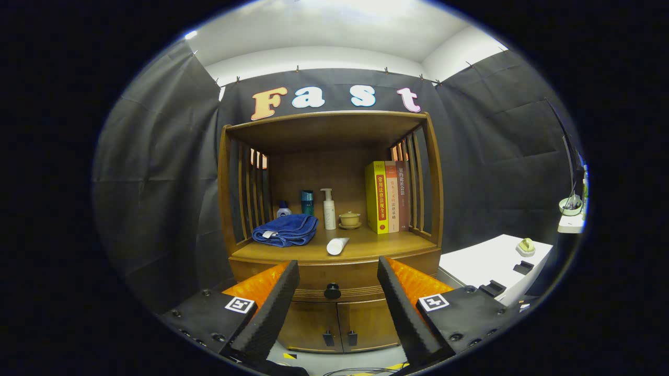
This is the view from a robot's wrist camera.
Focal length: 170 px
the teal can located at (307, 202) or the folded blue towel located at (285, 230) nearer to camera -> Going with the folded blue towel.
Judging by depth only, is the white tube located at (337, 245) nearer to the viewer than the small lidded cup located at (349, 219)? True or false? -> True.
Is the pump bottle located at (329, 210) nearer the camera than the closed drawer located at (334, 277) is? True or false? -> False.
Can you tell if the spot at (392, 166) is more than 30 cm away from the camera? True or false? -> True.
